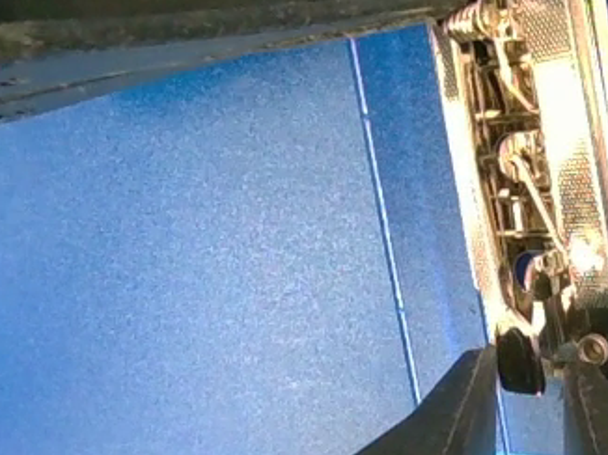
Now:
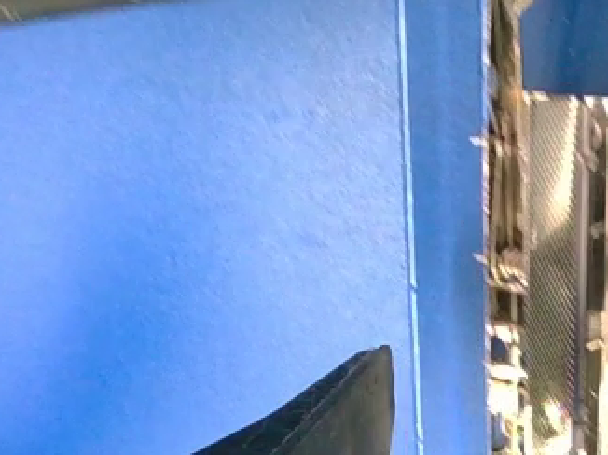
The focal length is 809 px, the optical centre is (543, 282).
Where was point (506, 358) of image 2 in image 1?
moved
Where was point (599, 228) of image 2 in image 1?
moved
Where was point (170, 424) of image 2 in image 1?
[37, 242]
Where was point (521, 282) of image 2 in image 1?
moved
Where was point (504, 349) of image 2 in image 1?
moved
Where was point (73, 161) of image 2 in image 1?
out of view
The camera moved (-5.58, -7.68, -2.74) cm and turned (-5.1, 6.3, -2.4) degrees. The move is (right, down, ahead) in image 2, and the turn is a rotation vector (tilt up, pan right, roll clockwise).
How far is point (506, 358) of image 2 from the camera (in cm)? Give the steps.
In image 1: it moved, so can't triangulate
Estimated depth ~ 16.9 cm
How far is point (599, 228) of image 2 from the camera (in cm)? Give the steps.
In image 1: it moved, so can't triangulate
Estimated depth ~ 15.5 cm
